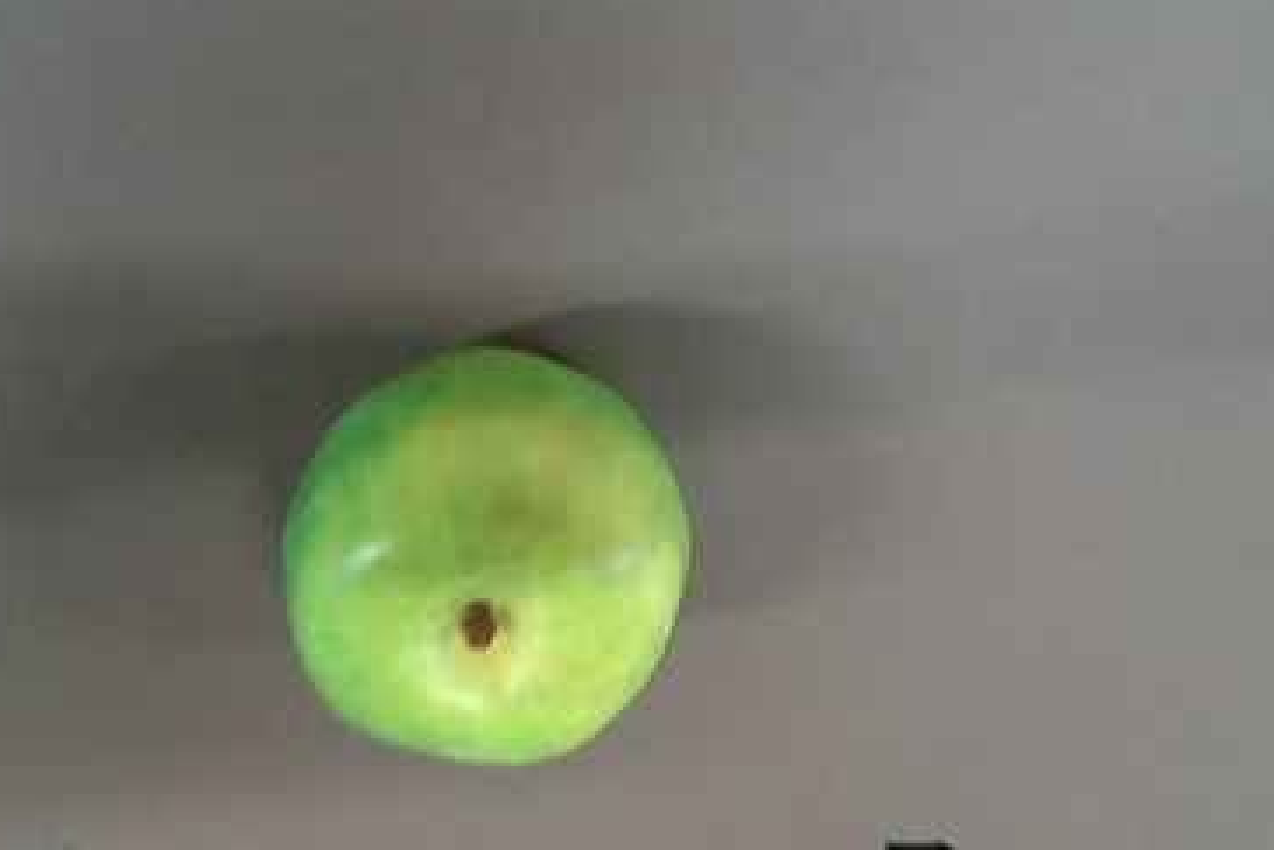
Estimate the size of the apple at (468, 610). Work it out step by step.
True size ≈ 8.5 cm
Opposite edges: (420, 754), (552, 359)
Size in pixels = √((552 − 420)² + (754 − 359)²) = 416 px
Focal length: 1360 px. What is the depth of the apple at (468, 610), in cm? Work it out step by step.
Depth = focal length × true size ÷ size in pixels = 1360 × 8.5 ÷ 416 = 27.8 cm
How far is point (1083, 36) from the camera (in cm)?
26.9
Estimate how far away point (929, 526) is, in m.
0.32
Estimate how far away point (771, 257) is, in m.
0.29
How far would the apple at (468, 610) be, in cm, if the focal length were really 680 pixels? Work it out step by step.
Depth = focal length × true size ÷ size in pixels = 680 × 8.5 ÷ 416 = 13.9 cm
